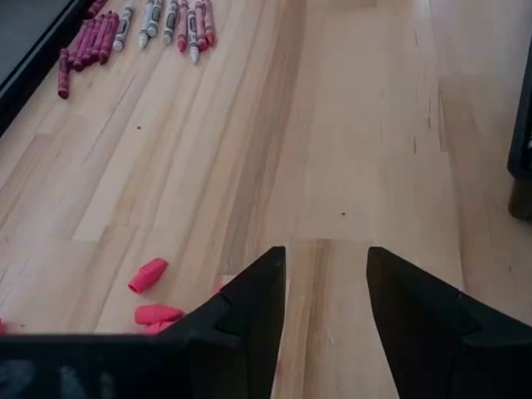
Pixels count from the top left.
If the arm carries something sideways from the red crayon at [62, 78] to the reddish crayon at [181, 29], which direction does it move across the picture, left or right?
right

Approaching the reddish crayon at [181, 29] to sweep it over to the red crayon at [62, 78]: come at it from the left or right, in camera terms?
right

